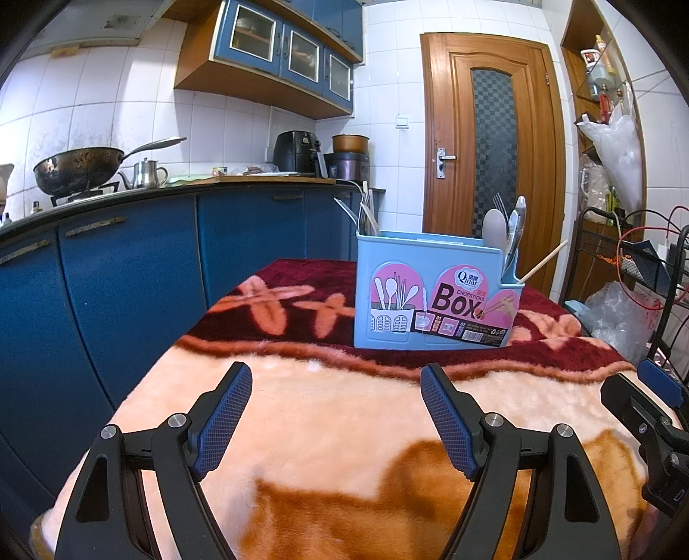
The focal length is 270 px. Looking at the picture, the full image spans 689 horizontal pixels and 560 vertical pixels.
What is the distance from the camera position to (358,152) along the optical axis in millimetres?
1402

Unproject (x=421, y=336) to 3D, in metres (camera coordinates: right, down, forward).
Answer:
(0.085, 0.043, 0.262)

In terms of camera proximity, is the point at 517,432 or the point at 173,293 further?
the point at 173,293

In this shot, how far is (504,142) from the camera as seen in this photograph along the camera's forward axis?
108.6 centimetres

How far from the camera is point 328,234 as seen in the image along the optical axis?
1192 mm

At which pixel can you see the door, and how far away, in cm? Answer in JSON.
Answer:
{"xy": [491, 129], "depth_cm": 108.9}

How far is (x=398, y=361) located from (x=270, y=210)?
74.4 cm

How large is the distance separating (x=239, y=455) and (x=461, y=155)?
5.145 ft

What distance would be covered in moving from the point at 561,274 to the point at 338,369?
5.125 feet

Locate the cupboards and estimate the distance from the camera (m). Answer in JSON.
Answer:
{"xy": [128, 266], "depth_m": 0.469}

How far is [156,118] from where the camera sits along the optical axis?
2.429 feet

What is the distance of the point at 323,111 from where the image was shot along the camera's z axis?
1.419 metres

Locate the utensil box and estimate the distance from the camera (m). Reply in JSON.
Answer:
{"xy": [434, 296], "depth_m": 0.244}

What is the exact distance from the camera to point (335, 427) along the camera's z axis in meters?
0.170

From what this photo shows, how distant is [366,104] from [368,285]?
1716 millimetres

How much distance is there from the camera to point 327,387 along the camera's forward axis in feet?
0.685

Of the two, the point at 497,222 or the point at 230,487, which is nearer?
the point at 230,487

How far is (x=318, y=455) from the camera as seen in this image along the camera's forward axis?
0.147 metres

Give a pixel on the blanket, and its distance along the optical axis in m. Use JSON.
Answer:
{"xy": [345, 422], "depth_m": 0.174}

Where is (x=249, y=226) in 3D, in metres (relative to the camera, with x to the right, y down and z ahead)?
(-0.278, -0.212, 0.781)

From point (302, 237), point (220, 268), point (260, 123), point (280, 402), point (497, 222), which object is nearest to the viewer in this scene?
point (280, 402)
